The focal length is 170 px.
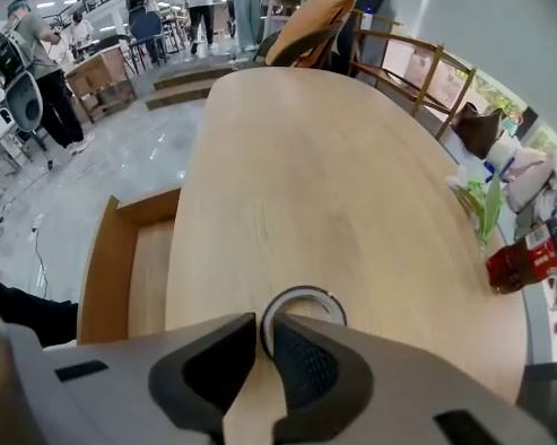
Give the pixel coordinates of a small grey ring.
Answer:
[301,304]

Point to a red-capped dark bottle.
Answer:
[528,256]

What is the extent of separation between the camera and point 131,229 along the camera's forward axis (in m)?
0.263

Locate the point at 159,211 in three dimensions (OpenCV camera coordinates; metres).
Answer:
(-0.216, -0.022, 0.270)

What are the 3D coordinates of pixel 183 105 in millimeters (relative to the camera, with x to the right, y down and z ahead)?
(-854, -1093, 1263)

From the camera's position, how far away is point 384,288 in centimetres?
13.8

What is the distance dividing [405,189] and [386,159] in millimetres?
59

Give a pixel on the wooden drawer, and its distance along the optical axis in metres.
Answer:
[130,276], 0.235 metres

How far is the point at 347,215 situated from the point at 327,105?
286mm

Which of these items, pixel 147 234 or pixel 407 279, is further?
pixel 147 234

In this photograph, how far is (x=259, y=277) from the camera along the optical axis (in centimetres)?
13.9

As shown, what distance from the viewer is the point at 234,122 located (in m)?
0.266

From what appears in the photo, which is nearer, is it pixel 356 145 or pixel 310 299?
pixel 310 299

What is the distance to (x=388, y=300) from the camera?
132mm

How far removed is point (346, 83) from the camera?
44.6cm

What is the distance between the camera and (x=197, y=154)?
21.9cm

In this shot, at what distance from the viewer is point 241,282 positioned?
135 millimetres

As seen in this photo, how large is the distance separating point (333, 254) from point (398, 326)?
0.090 metres

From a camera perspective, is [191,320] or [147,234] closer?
[191,320]

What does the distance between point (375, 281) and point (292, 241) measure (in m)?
0.087
